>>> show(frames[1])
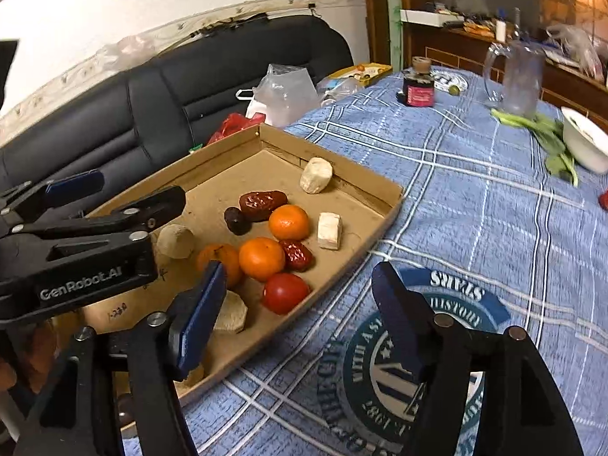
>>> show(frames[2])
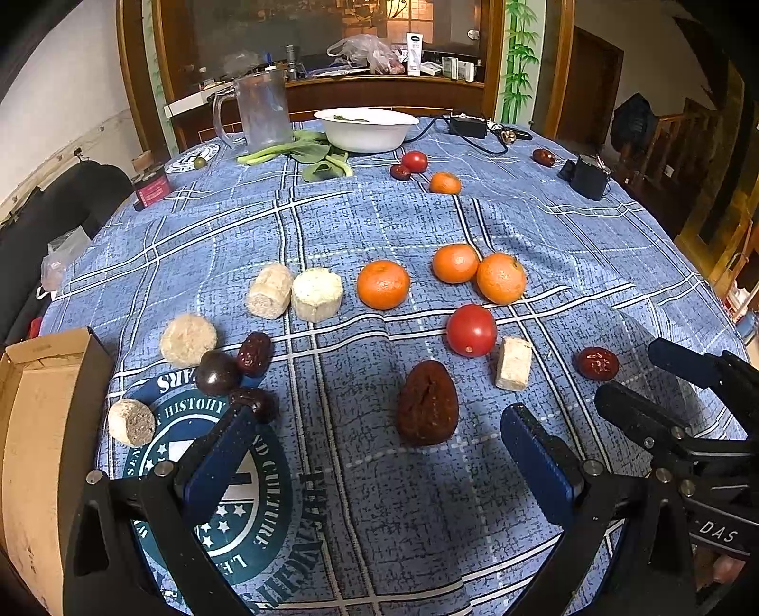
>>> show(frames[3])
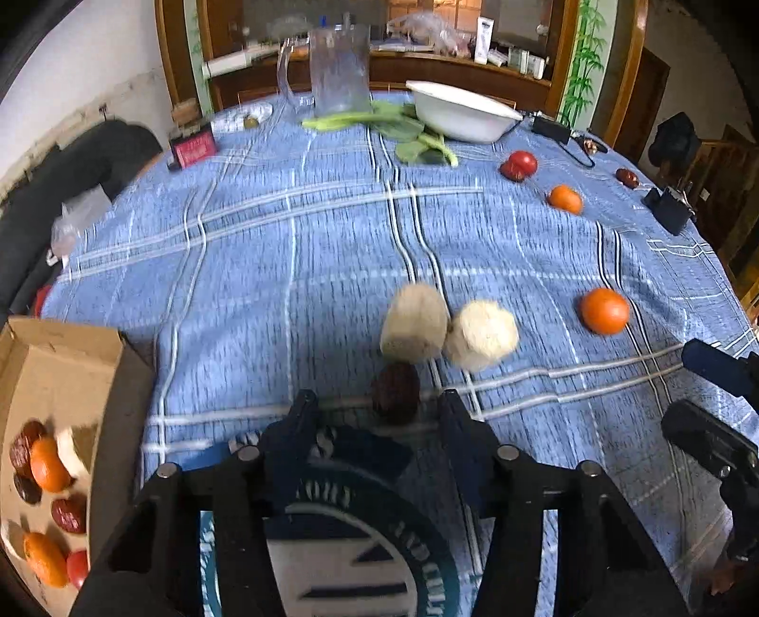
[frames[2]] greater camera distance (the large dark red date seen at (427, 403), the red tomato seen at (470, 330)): red tomato
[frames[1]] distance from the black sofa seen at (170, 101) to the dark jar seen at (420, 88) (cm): 87.0
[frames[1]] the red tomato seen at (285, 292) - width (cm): 3.1
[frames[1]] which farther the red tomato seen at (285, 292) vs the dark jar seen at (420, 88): dark jar
